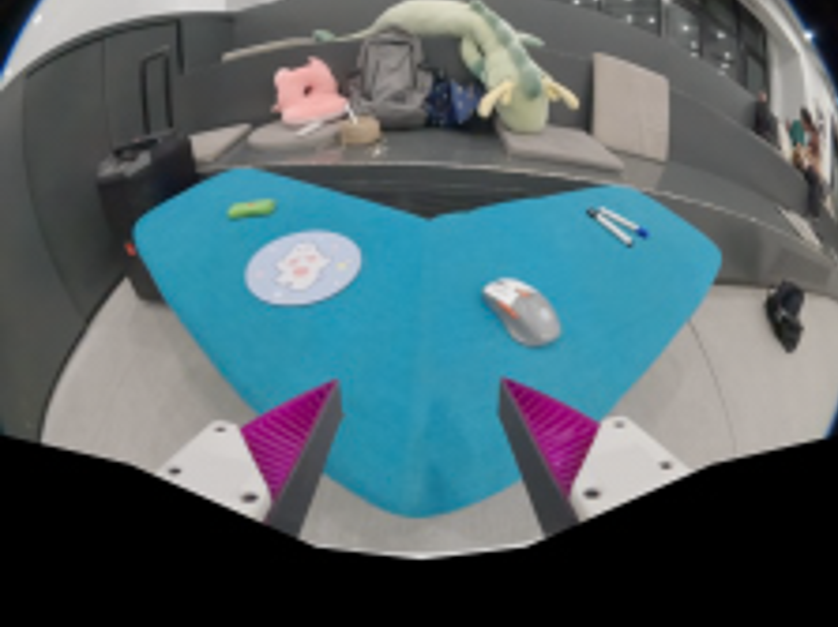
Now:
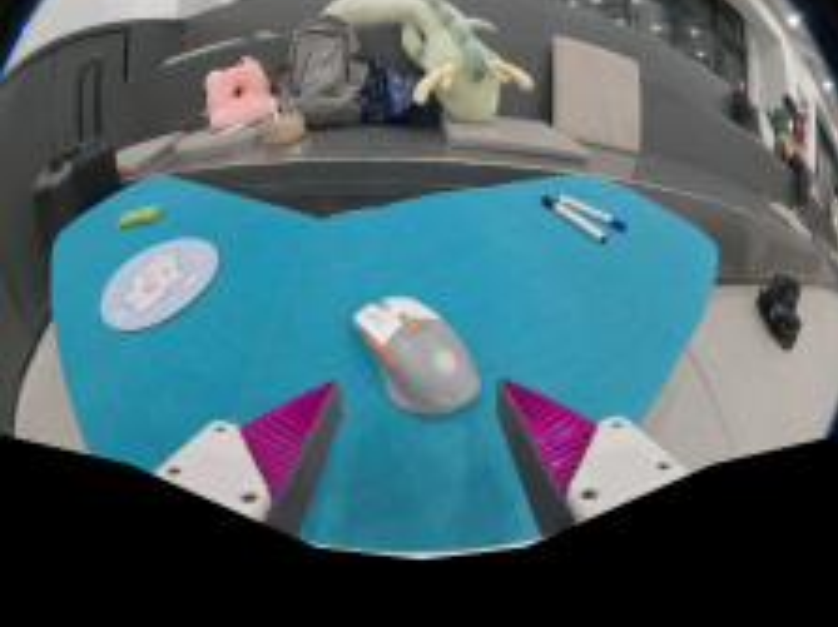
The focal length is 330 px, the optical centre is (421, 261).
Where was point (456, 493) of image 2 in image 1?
[555, 388]
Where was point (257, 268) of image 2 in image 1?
[396, 257]
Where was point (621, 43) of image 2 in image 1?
[653, 57]
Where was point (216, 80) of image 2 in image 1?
[285, 79]
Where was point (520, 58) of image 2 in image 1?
[566, 76]
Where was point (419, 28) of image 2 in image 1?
[478, 43]
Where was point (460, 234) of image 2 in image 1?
[534, 237]
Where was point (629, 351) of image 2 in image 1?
[644, 320]
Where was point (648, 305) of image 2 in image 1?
[659, 293]
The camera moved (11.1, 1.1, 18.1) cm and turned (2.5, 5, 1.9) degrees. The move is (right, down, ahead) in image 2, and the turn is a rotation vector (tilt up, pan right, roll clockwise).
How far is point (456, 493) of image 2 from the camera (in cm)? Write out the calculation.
Match in image 1: (555, 388)
Lens distortion: too large to triangulate
Depth by eye ≈ 17.4 cm
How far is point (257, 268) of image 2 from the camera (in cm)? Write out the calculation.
Match in image 1: (396, 257)
Lens distortion: too large to triangulate
Depth by eye ≈ 36.9 cm
